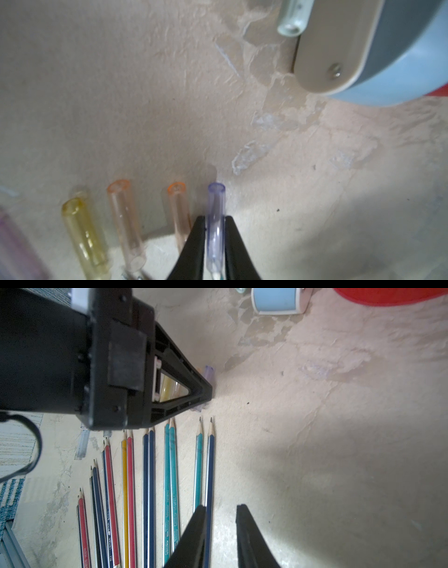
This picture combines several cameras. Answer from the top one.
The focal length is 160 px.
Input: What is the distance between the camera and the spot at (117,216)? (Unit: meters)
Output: Roughly 0.082 m from the viewpoint.
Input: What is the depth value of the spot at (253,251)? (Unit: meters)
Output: Somewhere near 0.113 m.
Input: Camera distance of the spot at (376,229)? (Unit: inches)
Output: It's roughly 5.9 in from the lens.
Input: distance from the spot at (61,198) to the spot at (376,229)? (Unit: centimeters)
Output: It comes to 24.5 cm.
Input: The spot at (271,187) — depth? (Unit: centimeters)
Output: Close to 10.4 cm.
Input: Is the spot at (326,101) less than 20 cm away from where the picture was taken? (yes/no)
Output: yes
